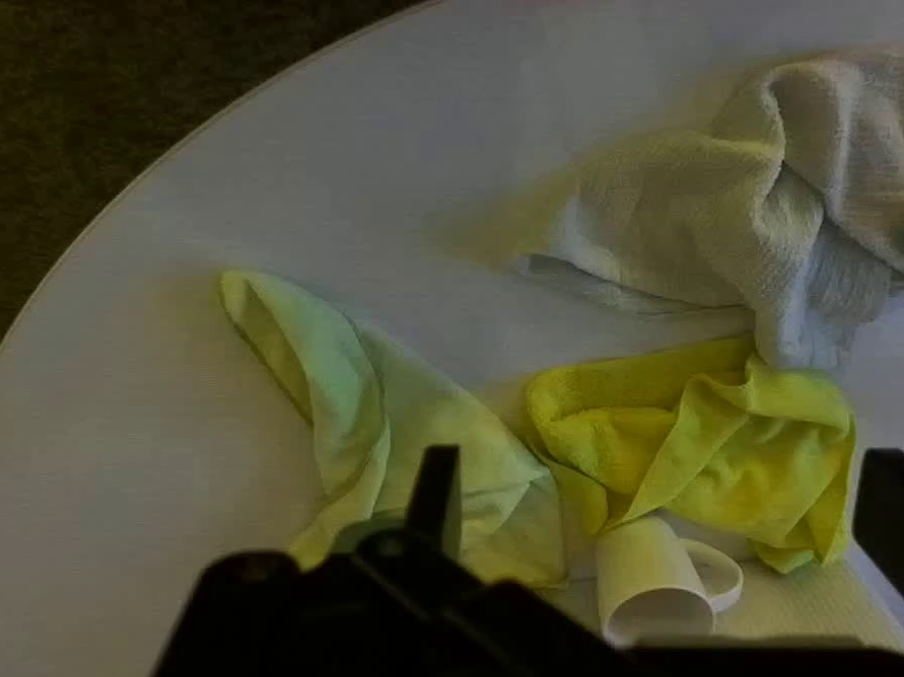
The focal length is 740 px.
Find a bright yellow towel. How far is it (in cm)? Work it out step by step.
Pixel: (704, 434)
Edges: (536, 437), (849, 460)
Size in the image = √((849 - 536)² + (460 - 437)²) = 314 px
Physical size ≈ 24.5 cm
Depth = focal length · physical size / size in the image = 740 · 24.5 / 314 = 57.7 cm
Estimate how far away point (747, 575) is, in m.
0.64
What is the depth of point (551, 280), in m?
0.51
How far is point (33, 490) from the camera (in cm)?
57.7
